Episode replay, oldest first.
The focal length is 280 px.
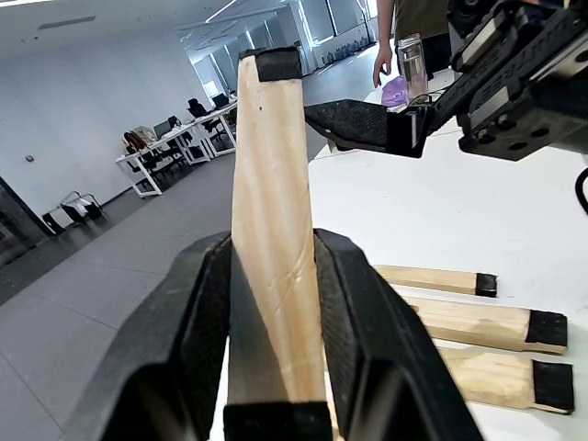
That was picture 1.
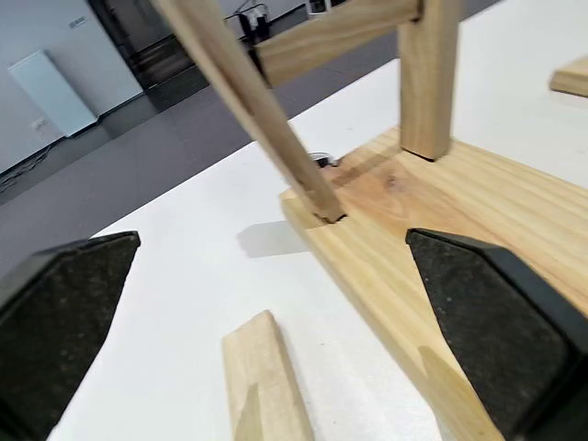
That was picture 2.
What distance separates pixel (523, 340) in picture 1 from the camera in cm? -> ~24.7 centimetres
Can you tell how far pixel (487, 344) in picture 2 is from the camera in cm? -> ~6.2 centimetres
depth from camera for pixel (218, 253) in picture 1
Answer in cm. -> ~7.9 centimetres
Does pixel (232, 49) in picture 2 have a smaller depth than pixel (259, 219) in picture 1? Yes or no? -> No
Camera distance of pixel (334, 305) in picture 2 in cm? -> ~19.4 centimetres
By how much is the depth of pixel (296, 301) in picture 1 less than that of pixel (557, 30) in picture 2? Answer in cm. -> 26.5 centimetres
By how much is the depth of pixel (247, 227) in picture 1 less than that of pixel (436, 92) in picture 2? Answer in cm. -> 10.6 centimetres
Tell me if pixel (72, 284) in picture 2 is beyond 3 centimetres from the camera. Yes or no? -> Yes
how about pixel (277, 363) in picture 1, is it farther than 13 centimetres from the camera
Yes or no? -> No
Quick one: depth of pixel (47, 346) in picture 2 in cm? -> ~5.9 centimetres
